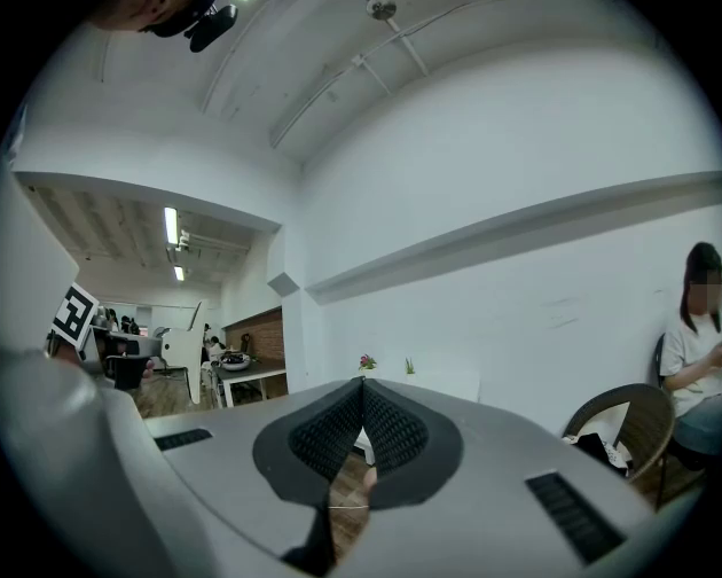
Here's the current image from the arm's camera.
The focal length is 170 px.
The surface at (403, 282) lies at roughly 3.6 feet from the camera.
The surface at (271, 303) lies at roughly 7.1 feet from the camera.
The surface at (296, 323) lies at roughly 5.1 feet from the camera.
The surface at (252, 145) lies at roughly 4.8 feet from the camera.
